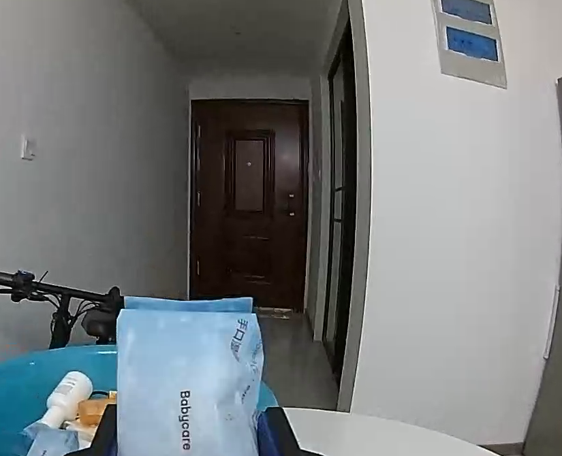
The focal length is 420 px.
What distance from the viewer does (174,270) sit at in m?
3.72

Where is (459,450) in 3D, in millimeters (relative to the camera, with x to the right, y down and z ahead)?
(263, 283, 483)

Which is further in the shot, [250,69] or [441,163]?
[250,69]

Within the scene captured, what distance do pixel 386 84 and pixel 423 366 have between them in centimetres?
113.9

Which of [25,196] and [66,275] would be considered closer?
[25,196]

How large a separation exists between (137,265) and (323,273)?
1541 mm

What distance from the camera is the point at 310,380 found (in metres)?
2.55

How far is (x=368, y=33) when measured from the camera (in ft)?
5.15

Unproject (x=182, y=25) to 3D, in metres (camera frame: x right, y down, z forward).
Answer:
(-0.663, -1.595, 2.918)

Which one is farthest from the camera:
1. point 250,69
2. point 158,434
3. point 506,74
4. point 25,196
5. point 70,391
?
point 250,69

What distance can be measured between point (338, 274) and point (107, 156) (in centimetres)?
169.0

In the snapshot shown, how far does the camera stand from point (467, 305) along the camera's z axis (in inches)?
63.36

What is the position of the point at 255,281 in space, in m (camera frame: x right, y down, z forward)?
(-0.262, 0.556, 4.347)

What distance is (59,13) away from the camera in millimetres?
1480

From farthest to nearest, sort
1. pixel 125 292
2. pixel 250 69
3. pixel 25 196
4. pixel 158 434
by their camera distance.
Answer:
pixel 250 69, pixel 125 292, pixel 25 196, pixel 158 434

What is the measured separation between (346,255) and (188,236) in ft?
6.89

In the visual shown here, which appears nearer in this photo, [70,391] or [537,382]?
[70,391]

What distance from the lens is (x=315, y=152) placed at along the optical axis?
3924mm

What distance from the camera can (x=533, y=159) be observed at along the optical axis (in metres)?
1.58

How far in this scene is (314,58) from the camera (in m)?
3.67

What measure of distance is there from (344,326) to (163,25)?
8.307ft

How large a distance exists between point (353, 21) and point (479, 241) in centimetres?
109.5

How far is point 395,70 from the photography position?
1.57 meters
